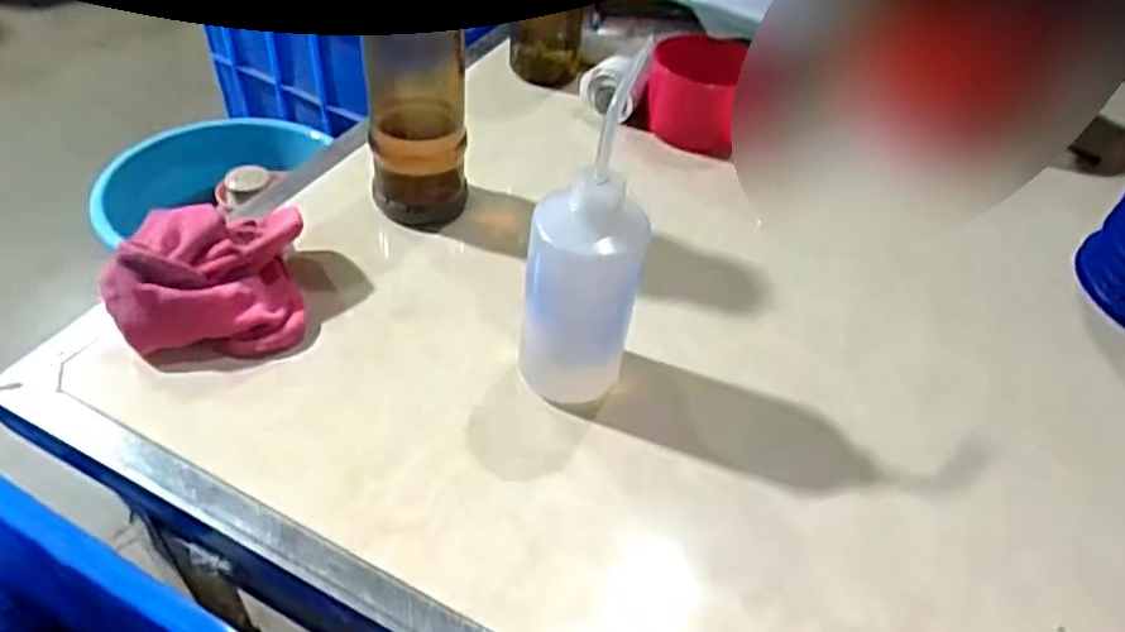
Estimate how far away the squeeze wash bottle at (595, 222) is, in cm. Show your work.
Opposite edges: (645, 42), (604, 395)
True size ~ 21.8 cm
Size in pixels = sqrt((645 - 604)**2 + (395 - 42)**2) = 355 px
Focal length ~ 750 px
Distance = focal length * true size / size in pixels = 750 * 21.8 / 355 = 46.1 cm
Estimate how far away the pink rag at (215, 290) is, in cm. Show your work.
Opposite edges: (100, 294), (302, 294)
True size ~ 14.1 cm
Size in pixels = 302 - 100 = 202 px
Distance = focal length * true size / size in pixels = 750 * 14.1 / 202 = 52.4 cm
